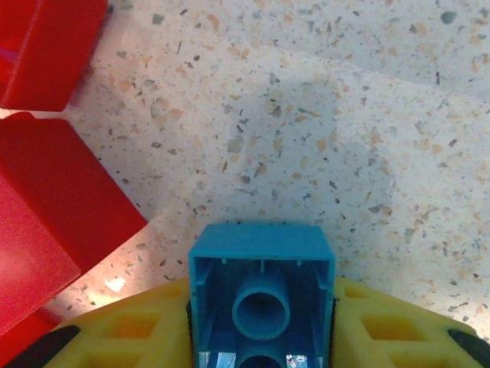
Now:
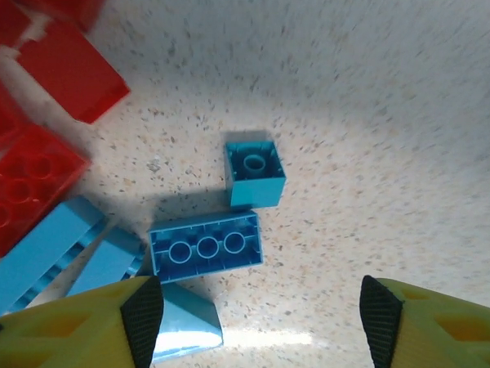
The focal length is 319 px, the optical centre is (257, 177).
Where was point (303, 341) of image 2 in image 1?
out of view
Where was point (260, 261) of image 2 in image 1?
out of view
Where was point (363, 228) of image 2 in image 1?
out of view
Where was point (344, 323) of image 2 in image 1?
out of view
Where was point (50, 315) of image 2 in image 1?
on the gripper
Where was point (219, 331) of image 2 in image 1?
out of view
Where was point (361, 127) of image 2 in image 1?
out of view
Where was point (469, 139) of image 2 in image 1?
out of view
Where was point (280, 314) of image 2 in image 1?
out of view
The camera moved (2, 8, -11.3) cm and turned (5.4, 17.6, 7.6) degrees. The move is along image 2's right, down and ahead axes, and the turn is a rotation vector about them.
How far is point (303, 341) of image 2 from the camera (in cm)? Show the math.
Same point in image 1: out of view, so can't triangulate
Estimated depth ≈ 23.0 cm
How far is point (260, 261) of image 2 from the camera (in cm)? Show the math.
Same point in image 1: out of view, so can't triangulate
Estimated depth ≈ 19.3 cm
